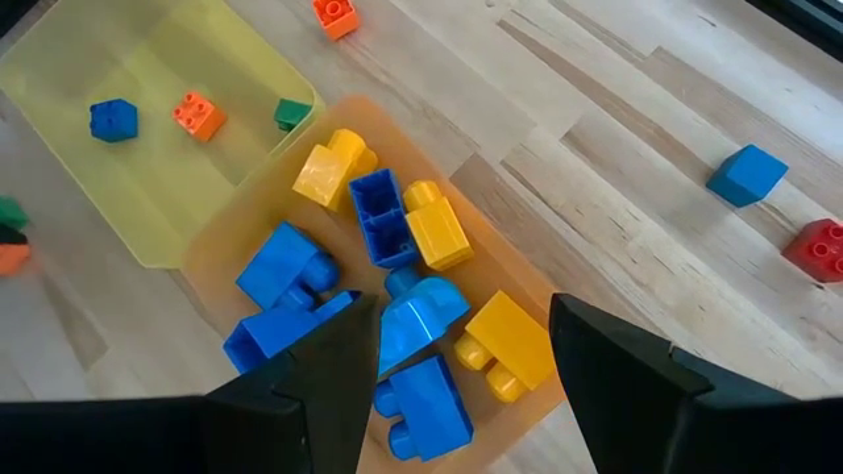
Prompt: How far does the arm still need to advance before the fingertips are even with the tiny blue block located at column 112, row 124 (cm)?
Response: 31.0 centimetres.

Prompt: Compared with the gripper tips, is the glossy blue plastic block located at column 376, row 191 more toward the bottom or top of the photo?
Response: Top.

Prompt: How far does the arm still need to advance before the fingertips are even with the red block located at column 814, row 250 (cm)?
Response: 17.4 centimetres.

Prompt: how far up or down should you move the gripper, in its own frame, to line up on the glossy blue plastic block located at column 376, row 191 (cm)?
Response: 2.3 centimetres down.

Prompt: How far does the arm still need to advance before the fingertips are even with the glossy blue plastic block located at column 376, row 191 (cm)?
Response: 21.0 centimetres.

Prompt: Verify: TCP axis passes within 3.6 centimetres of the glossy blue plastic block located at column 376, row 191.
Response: No.

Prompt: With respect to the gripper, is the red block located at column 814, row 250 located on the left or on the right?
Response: Right.

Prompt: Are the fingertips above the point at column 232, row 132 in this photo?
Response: No.

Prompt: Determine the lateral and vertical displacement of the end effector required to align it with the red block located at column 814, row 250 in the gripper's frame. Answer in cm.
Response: 25.2 centimetres right; 5.5 centimetres down.

